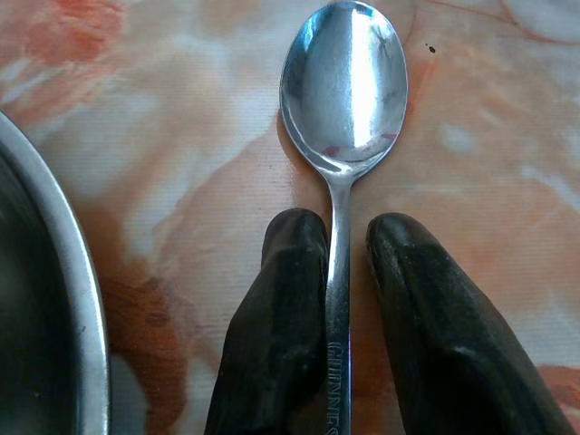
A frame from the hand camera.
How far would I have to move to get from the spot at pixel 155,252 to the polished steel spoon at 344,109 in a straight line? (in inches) About 2.9 in, straight-line.
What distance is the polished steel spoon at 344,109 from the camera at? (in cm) It's roughly 12.1 cm from the lens.
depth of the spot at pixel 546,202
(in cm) Close to 11.3 cm.
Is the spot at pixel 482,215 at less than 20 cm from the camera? Yes.
